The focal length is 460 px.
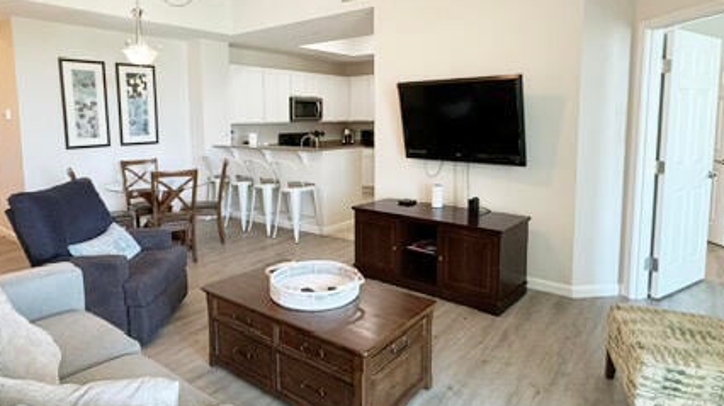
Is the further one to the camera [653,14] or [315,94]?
[315,94]

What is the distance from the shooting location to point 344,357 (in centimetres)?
209

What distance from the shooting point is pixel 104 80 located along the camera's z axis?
5.35 metres

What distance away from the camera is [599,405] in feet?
8.14

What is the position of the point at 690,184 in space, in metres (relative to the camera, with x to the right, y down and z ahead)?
(2.64, -0.17, 3.84)

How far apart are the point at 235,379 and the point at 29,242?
58.1 inches

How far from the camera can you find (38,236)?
271 centimetres

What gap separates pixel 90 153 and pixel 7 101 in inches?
39.8

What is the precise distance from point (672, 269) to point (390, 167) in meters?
2.48

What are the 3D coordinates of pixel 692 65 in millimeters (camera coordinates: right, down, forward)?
(2557, -1080, 3623)

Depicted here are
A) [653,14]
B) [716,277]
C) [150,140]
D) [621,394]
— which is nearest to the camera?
[621,394]

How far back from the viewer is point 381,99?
4528mm

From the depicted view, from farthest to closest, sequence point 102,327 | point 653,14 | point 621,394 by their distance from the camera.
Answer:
point 653,14 > point 621,394 > point 102,327

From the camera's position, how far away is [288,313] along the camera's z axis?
2.31 meters

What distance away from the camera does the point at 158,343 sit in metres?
2.99

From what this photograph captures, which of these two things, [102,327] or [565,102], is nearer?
[102,327]

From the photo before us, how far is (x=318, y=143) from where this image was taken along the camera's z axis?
25.0ft

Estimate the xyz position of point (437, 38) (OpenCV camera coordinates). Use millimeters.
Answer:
(672, -1485, 4055)

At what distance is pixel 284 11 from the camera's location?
5.16 meters

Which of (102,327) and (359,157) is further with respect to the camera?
(359,157)

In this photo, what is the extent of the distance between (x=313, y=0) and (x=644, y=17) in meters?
3.12

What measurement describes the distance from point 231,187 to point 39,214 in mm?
3506

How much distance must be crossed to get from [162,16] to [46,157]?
204 cm
